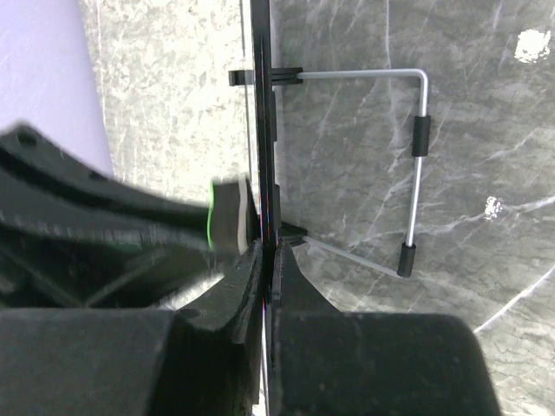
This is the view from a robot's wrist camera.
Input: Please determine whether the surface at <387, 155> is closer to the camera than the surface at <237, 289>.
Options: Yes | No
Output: No
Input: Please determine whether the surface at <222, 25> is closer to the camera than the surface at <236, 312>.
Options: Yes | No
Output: No
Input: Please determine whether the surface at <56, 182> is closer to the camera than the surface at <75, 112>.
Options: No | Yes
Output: Yes
